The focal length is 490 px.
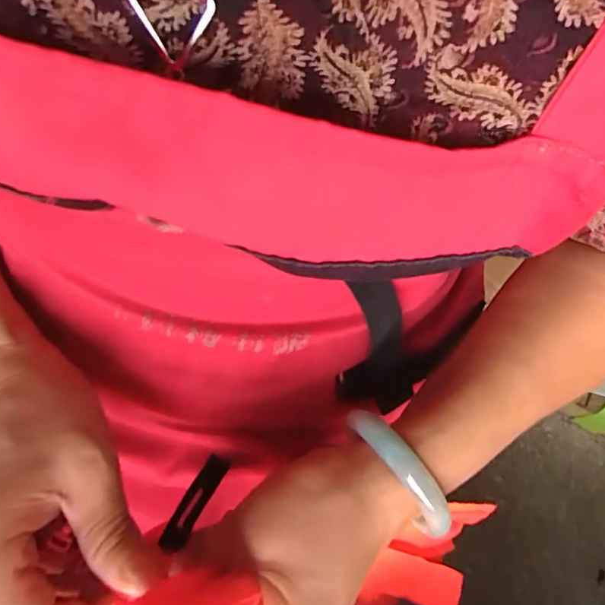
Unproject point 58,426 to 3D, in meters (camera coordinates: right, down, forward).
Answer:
(-0.102, 0.052, 0.208)

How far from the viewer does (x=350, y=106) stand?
145 mm

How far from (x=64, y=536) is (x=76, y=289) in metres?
0.107

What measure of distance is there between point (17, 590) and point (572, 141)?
23.9cm

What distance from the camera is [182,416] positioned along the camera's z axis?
0.271 m

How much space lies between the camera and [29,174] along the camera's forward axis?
0.477 ft

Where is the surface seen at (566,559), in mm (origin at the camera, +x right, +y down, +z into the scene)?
(528, 512, 979)

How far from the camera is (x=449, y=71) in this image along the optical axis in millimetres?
139

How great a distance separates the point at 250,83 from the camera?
14.9cm

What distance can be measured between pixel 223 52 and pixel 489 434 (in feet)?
0.659

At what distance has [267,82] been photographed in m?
0.152

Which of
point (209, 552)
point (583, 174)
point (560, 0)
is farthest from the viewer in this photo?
point (209, 552)

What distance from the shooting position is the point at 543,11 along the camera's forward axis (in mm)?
127

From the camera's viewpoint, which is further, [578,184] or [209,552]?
[209,552]

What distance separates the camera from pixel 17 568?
0.183 meters

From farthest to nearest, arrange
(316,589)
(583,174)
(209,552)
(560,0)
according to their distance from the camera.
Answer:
1. (209,552)
2. (316,589)
3. (583,174)
4. (560,0)

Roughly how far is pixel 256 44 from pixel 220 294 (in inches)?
4.77

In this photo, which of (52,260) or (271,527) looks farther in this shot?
(52,260)

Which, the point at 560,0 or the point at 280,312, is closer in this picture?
the point at 560,0

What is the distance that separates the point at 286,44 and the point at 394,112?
37mm

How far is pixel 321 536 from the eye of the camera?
20.2 centimetres

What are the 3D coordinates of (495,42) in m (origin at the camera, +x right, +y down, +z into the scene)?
(0.053, -0.071, 0.132)

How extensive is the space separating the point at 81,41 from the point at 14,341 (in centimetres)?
13.9
